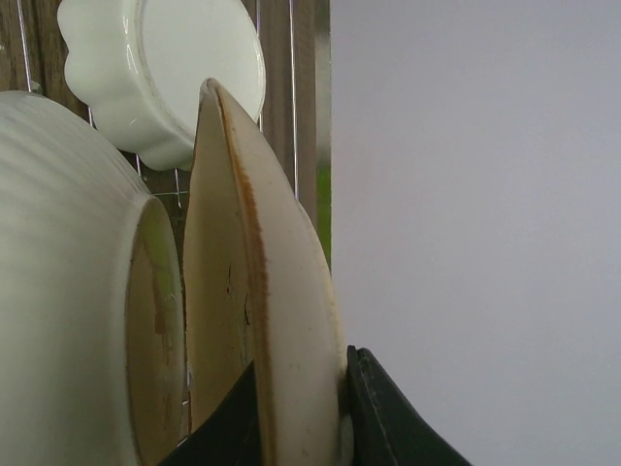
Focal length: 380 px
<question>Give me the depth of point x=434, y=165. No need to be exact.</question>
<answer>46 cm</answer>
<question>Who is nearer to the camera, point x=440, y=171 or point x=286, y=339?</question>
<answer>point x=286, y=339</answer>
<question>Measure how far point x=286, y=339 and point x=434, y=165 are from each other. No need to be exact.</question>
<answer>44 cm</answer>
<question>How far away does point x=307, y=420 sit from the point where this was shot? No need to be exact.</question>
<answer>6 cm</answer>
